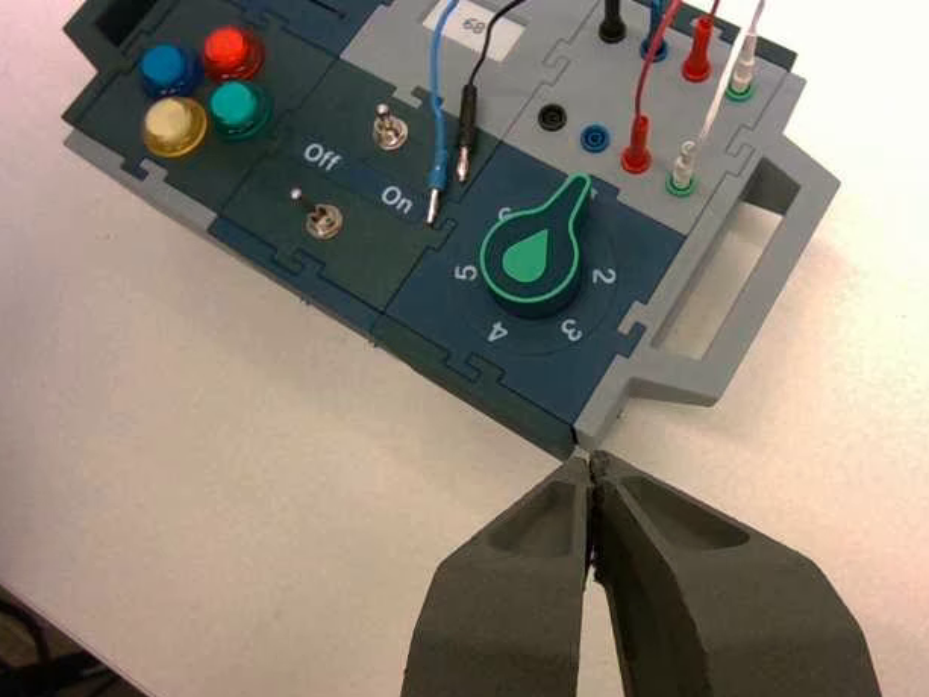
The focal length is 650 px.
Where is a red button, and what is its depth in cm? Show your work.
Position in the image: (232, 46)
Endpoints: (203, 53), (262, 53)
Size in the image = 262 - 203 = 59 px
True size: about 2.8 cm
Depth = focal length * true size / size in the image = 650 * 2.8 / 59 = 30.8 cm
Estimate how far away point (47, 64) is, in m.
0.45
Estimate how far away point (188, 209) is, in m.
0.31
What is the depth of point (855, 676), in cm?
7.0
